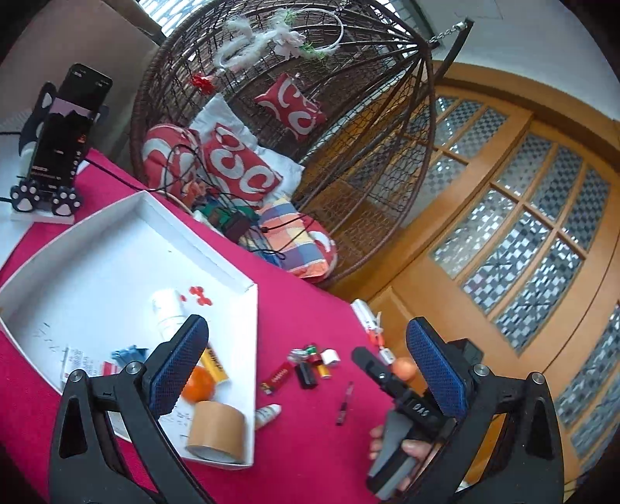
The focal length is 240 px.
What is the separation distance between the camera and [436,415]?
166 mm

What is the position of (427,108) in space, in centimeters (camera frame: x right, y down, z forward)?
(78.0, -93.4, 119.1)

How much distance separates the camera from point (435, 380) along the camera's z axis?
7.4cm

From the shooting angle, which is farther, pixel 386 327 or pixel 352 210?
pixel 352 210

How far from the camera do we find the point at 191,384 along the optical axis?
0.182 metres

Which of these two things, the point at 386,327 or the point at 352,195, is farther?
the point at 352,195

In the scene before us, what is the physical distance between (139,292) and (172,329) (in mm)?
69

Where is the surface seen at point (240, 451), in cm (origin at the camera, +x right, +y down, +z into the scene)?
(-5.9, 17.5, 15.1)

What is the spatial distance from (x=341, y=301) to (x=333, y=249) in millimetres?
211

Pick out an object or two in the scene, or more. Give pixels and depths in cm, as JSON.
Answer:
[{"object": "red tablecloth", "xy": [303, 311], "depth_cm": 58.0}]

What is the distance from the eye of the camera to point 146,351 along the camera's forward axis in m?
0.188

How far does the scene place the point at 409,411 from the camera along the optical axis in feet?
0.561

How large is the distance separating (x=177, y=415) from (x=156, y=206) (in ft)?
0.977

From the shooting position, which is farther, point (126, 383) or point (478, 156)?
point (478, 156)

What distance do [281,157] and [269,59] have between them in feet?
1.565

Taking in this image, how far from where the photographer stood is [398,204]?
91.9 cm

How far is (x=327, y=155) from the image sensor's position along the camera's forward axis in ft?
3.826

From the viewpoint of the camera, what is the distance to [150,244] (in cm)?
30.3
